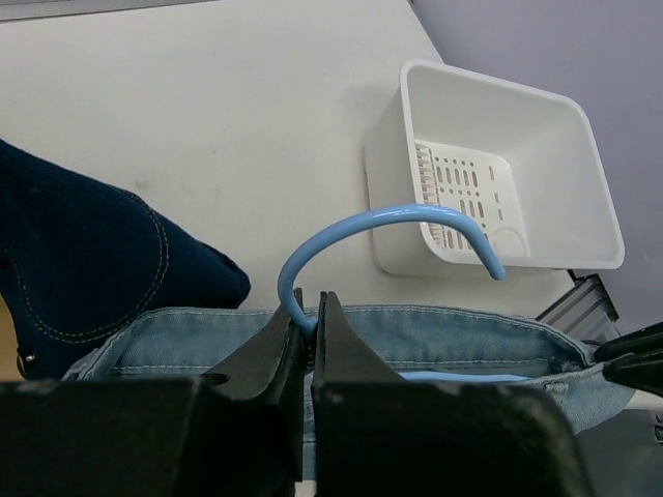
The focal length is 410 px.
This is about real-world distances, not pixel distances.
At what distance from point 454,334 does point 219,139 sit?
0.451m

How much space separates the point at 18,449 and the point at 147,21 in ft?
2.311

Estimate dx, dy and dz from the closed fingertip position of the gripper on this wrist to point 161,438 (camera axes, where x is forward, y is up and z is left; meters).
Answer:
(-0.119, 0.003, 0.008)

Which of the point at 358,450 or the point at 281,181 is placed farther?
the point at 281,181

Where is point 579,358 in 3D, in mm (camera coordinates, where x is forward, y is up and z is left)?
(240, -63, -149)

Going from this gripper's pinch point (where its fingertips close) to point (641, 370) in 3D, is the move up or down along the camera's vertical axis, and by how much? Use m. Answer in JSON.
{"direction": "down", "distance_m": 0.045}

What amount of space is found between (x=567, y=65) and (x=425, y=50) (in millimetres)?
260

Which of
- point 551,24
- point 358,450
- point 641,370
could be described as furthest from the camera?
point 551,24

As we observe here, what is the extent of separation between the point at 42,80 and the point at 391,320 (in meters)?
0.542

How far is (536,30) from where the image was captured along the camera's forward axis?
2.302 ft

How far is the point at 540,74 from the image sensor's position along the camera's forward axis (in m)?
0.724

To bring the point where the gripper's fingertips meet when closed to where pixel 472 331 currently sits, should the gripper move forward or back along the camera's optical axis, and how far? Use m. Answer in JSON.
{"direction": "forward", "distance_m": 0.111}

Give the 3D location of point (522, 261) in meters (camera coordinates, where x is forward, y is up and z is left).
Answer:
(0.495, -0.010, -0.236)

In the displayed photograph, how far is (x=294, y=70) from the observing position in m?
0.665

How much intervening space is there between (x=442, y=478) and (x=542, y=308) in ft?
2.597

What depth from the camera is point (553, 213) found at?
679mm

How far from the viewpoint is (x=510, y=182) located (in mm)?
750

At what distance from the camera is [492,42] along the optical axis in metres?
0.774

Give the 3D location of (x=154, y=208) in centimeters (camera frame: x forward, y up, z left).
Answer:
(51.8, 5.7, 22.3)

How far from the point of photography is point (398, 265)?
560 millimetres

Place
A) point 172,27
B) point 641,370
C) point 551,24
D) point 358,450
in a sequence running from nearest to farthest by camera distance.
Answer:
point 358,450 → point 641,370 → point 172,27 → point 551,24

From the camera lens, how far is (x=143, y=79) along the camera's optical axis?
561mm

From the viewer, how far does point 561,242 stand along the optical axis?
2.165 ft

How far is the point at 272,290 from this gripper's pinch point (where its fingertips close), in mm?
403

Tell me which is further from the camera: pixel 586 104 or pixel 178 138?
pixel 586 104

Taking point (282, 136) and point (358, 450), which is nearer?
point (358, 450)

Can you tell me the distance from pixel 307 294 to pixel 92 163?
12.59 inches
